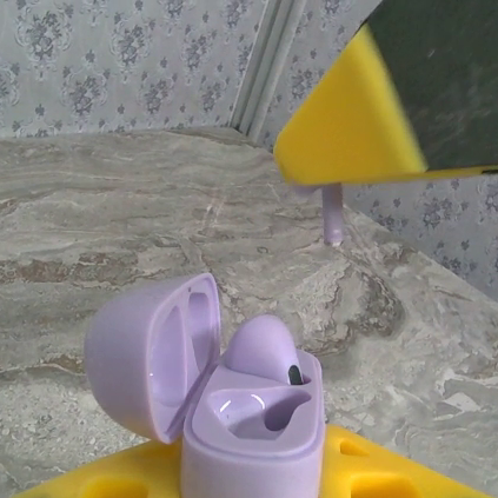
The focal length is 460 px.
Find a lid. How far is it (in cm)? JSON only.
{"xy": [152, 340], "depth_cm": 6.1}
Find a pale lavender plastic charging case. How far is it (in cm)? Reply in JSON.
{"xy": [252, 426], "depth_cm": 7.2}
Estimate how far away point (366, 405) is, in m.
0.35
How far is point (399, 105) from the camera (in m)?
0.10
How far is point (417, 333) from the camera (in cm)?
45.7
